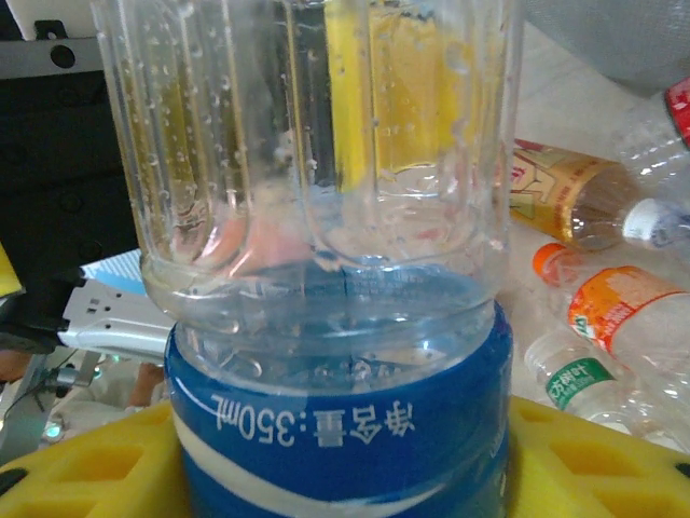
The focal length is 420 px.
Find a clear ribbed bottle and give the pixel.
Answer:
[334, 131]

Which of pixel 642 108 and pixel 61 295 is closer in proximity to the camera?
pixel 642 108

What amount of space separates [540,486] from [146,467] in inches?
2.40

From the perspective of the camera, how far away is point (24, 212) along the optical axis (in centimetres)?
11.4

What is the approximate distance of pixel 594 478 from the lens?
0.198ft

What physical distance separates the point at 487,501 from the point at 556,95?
43.7 cm

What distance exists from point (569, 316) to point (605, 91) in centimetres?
21.8

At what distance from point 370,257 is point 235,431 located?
0.109 feet

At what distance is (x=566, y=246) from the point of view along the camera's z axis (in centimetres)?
31.0

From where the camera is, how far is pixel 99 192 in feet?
0.407

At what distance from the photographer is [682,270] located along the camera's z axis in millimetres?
255

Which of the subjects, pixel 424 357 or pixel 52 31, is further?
pixel 52 31

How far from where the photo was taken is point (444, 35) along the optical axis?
0.066 m

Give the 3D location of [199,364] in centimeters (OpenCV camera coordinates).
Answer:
(-2.3, 1.7, 6.9)

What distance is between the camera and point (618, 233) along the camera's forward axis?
28.0 centimetres

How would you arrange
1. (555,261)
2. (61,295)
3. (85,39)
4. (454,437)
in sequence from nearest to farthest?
(454,437)
(85,39)
(555,261)
(61,295)

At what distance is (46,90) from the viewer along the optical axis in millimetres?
115

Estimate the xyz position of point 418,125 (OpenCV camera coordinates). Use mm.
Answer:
(13, -22, 69)
